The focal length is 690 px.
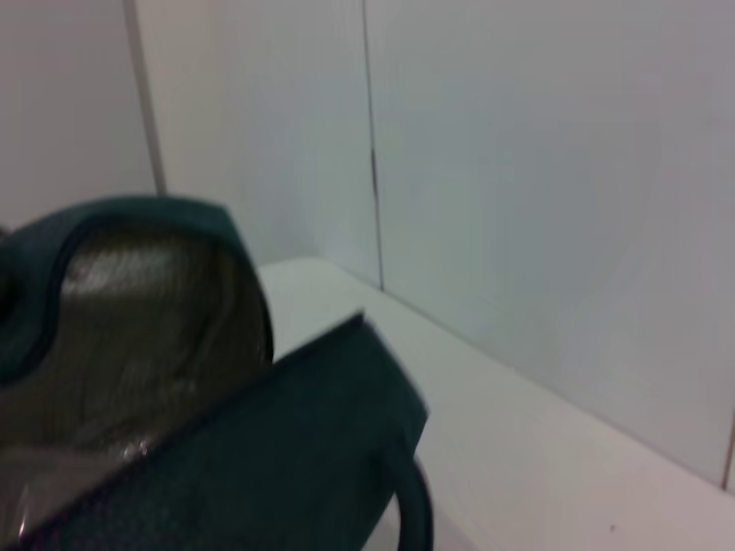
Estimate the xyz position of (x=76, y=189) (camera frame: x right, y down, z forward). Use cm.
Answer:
(-60.1, -17.8, 141.0)

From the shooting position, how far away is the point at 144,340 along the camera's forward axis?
336mm

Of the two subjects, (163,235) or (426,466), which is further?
(426,466)

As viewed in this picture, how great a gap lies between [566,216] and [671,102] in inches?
4.10

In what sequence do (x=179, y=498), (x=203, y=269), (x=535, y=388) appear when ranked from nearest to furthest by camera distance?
1. (x=179, y=498)
2. (x=203, y=269)
3. (x=535, y=388)

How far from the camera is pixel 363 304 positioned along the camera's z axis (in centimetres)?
66.6

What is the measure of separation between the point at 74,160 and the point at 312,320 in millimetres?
964

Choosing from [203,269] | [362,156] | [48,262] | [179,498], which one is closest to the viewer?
[179,498]

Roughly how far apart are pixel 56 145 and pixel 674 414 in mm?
1280

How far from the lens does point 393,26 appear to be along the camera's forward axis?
560 millimetres

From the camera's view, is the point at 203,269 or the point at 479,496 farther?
the point at 479,496

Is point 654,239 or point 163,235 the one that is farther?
point 654,239

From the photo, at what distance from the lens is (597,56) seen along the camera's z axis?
0.41 m

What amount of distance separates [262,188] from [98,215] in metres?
0.61

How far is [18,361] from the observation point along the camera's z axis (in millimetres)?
280

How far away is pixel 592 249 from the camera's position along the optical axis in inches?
17.86

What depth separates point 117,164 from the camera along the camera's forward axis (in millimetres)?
1417

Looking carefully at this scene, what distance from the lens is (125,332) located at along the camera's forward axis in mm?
327

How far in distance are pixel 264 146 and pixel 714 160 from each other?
57.0 centimetres

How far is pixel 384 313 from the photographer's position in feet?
2.12

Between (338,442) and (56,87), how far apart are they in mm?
1317

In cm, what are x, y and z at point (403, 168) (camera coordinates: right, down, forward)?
(2.4, -9.6, 60.2)

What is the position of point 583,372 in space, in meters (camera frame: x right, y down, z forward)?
(0.146, 0.066, 0.490)
